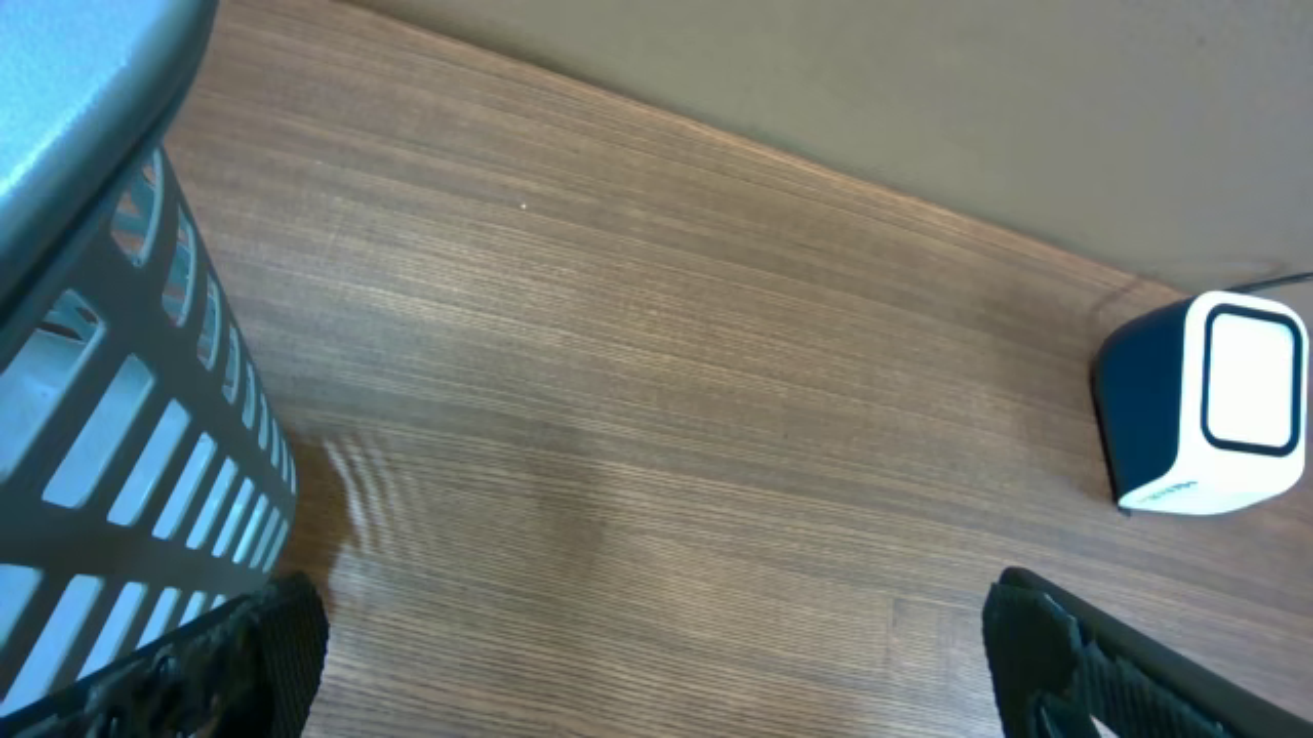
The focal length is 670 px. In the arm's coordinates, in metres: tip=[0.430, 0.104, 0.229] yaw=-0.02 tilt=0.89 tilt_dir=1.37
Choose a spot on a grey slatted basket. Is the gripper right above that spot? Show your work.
Grey slatted basket: pixel (148, 468)
Spot straight below the gripper: (541, 644)
Error right in the image ≈ -0.099 m
Error up in the image ≈ 0.030 m
Image right, in the arm's axes = (cos(yaw), sin(yaw)) = (cos(-0.02), sin(-0.02)) = (1.000, -0.020)
Image up, in the arm's axes = (-sin(yaw), cos(yaw)) = (0.020, 1.000)
Move = error right · image right + error up · image up = -0.099 · (1.000, -0.020) + 0.030 · (0.020, 1.000) = (-0.098, 0.032) m
Target = tip + move = (0.430, 0.104) + (-0.098, 0.032) = (0.332, 0.136) m
Length of the move = √((-0.098)² + 0.032²) = 0.103 m
Lined up (within 0.02 m)? 0.103 ≥ 0.02, so no
